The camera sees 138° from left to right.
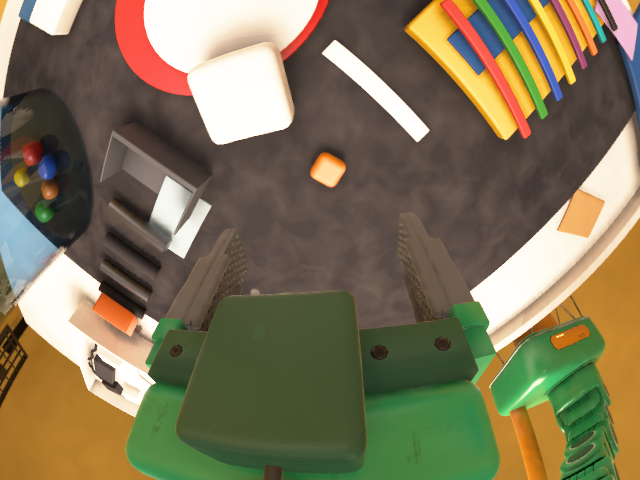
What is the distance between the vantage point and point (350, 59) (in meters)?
0.237

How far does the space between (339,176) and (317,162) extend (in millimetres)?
30

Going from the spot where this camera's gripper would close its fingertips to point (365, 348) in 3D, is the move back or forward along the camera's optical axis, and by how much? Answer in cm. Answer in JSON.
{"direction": "back", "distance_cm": 9.2}

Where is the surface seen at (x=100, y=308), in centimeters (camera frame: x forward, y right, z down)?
(39.8, -44.8, 14.0)

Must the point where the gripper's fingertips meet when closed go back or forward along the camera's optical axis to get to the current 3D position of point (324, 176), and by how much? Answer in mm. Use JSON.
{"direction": "forward", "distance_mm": 140}

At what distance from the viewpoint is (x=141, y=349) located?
21.27 inches

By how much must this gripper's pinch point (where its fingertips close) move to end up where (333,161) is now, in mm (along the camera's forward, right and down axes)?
(131, 16, -88)

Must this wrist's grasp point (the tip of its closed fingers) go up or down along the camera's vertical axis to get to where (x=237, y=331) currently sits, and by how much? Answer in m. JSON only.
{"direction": "down", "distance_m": 0.018}

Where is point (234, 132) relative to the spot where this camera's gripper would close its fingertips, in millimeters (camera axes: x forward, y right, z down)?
(81, -84, -107)

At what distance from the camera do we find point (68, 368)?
136.4 cm

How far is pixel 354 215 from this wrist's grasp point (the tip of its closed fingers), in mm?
195

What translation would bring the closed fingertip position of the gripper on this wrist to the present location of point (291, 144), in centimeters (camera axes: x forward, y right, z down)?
(13.7, -3.3, -11.2)

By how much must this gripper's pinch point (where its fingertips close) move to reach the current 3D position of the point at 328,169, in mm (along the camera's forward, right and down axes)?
(135, 10, -80)

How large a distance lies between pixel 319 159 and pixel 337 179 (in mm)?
32

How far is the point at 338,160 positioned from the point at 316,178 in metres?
0.033

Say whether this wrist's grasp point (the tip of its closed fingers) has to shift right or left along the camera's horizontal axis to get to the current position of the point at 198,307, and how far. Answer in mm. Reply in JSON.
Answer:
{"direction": "left", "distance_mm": 50}

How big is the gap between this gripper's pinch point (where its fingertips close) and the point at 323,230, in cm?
20.1

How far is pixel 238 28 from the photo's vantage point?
20.6 centimetres

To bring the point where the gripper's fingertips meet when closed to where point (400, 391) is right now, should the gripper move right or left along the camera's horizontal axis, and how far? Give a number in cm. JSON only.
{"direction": "right", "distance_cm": 2.0}

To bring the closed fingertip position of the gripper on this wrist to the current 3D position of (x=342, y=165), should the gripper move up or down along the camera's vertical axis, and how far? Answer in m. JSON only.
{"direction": "up", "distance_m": 0.085}
